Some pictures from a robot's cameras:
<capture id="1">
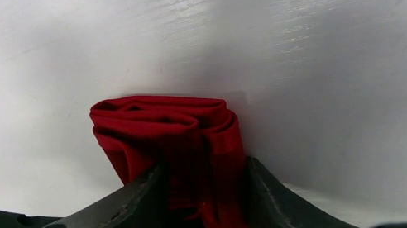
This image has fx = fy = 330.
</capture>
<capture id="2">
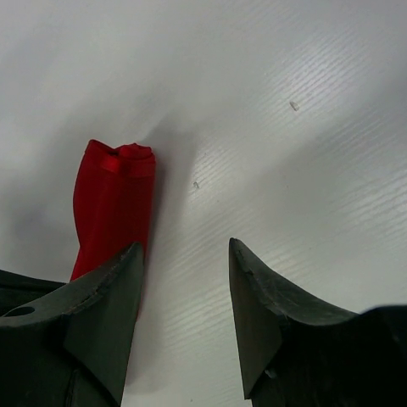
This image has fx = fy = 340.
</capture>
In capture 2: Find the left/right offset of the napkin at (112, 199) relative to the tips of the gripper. left: 4.7 cm
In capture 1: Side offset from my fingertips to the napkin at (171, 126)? left: 1.4 cm
